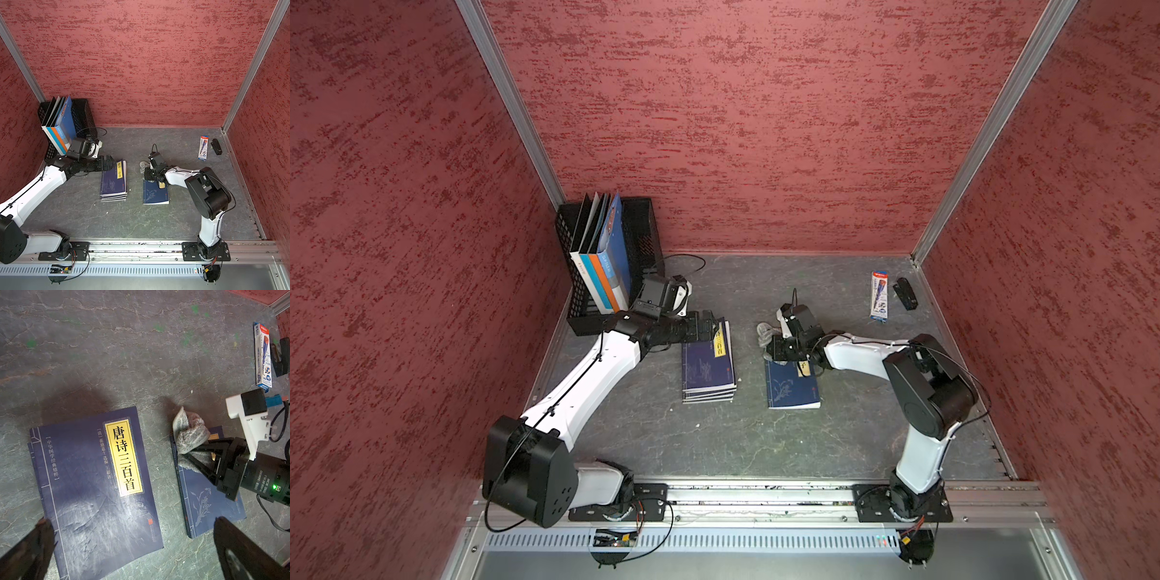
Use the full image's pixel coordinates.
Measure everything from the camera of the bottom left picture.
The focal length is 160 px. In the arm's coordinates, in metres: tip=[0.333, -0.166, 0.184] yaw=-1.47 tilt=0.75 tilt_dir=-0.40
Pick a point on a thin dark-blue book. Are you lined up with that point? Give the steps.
Thin dark-blue book: pixel (211, 503)
Spot straight below the gripper: (94, 493)
Offset right in the picture ≈ 0.240 m
Offset up in the picture ≈ -0.041 m
Picture right, in the arm's axes = (cos(yaw), sin(yaw)) = (cos(-1.47), sin(-1.47)) = (0.101, -0.995)
Picture up, in the arm's axes = (-sin(yaw), cos(yaw)) = (0.995, 0.101)
Move = offset right × picture right + offset up × picture up = 0.240 × (0.101, -0.995) + (-0.041) × (0.995, 0.101) = (-0.017, -0.243) m
Goal = tip + move = (0.333, -0.166) + (-0.017, -0.243) = (0.316, -0.409) m
Distance to move = √((-0.017)² + (-0.243)²) = 0.244 m
Lined up (within 0.02 m)? 0.244 ≥ 0.02, so no
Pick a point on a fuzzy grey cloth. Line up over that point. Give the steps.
Fuzzy grey cloth: pixel (190, 435)
Spot straight below the gripper: (94, 493)
Offset right in the picture ≈ 0.158 m
Offset up in the picture ≈ 0.078 m
Picture right, in the arm's axes = (cos(yaw), sin(yaw)) = (cos(-1.47), sin(-1.47)) = (0.101, -0.995)
Picture up, in the arm's axes = (-sin(yaw), cos(yaw)) = (0.995, 0.101)
Move = offset right × picture right + offset up × picture up = 0.158 × (0.101, -0.995) + 0.078 × (0.995, 0.101) = (0.094, -0.149) m
Goal = tip + move = (0.333, -0.166) + (0.094, -0.149) = (0.427, -0.315) m
Distance to move = √(0.094² + (-0.149)²) = 0.176 m
Lined up to begin with (within 0.02 m)? 0.176 ≥ 0.02, so no
